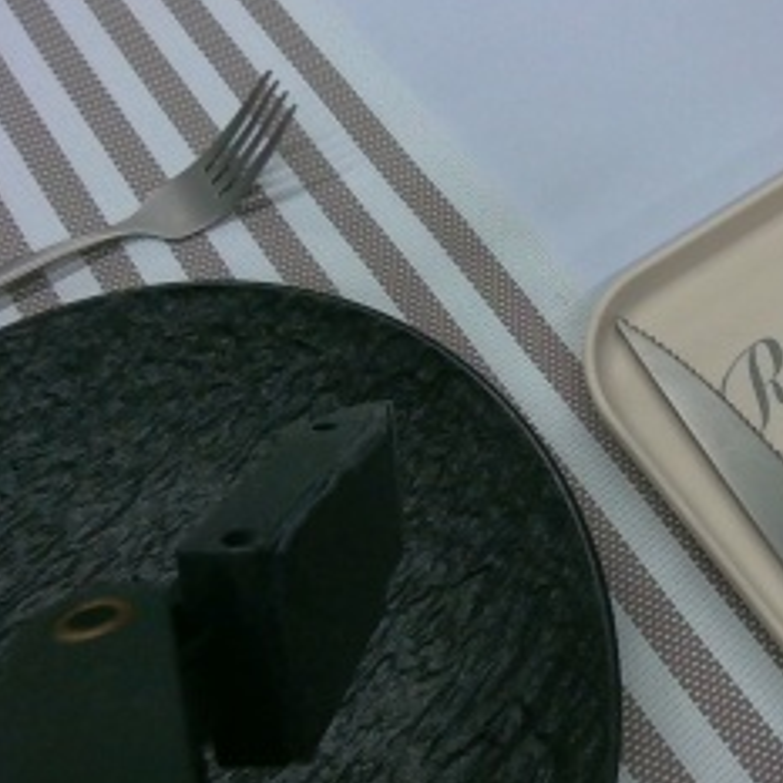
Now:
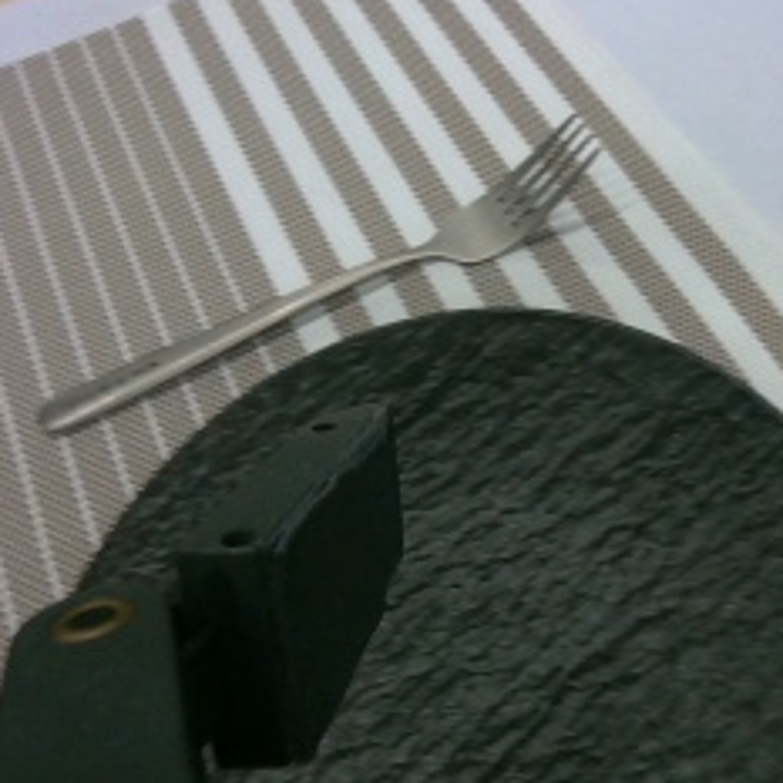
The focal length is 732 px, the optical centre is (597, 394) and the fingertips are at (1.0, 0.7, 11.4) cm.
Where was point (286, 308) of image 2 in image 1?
out of view
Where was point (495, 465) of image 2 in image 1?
[183, 450]
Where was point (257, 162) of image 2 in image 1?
out of view
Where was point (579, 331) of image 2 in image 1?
[267, 300]
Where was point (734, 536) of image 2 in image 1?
[428, 499]
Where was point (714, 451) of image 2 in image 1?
[413, 414]
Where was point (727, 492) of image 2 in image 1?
[423, 455]
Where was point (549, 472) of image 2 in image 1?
[240, 451]
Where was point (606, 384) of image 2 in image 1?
[296, 354]
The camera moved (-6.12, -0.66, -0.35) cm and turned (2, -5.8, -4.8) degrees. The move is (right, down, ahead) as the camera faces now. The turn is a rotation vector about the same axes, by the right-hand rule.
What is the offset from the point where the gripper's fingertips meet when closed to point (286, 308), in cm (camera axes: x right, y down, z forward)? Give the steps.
Same point in image 1: out of view, so can't triangulate
Depth ≈ 23.2 cm
Right of the camera = (x − centre x) × depth ÷ focal length = (286 − 597) × 23.2 ÷ 732 = -9.9 cm
Down from the camera = (y − centre y) × depth ÷ focal length = (308 − 394) × 23.2 ÷ 732 = -2.7 cm
From the fingertips = (right, down, depth) − fingertips = (-9.9, -2.7, 23.2) − (1.0, 0.7, 11.4) = (-10.9, -3.4, 11.8) cm
Would closing now pinch that exact spot? no
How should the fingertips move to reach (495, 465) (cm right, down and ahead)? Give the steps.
Same point in image 1: (183, 450)
Lens distortion: small
Without the rotation = (183, 450) rotated by (-2, 5.8, 4.8) degrees = (271, 442)
Disparity in x = 271 − 495 = -224 px
Pixels from centre = 271 − 597 = -326 px
Depth = (focal length × move right − pixels from centre × move ahead) ÷ disparity = (732 × (-6.12) − (-326) × (-0.35)) ÷ (-224) = (-4479.84 − 114.1) ÷ (-224) = -4593.94 ÷ (-224) = 20.5 cm
Right of the camera = (x − centre x) × depth ÷ focal length = (495 − 597) × 20.5 ÷ 732 = -2.9 cm
Down from the camera = (y − centre y) × depth ÷ focal length = (465 − 394) × 20.5 ÷ 732 = 2.0 cm
From the fingertips = (right, down, depth) − fingertips = (-2.9, 2.0, 20.5) − (1.0, 0.7, 11.4) = (-3.9, 1.3, 9.1) cm
Would closing now pinch that exact spot? no
